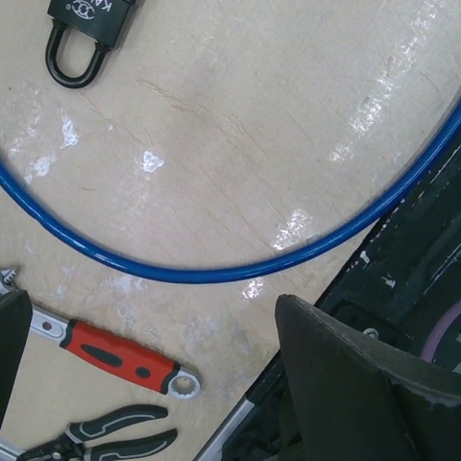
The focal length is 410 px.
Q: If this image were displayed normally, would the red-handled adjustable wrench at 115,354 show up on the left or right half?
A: left
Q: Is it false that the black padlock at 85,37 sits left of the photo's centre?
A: no
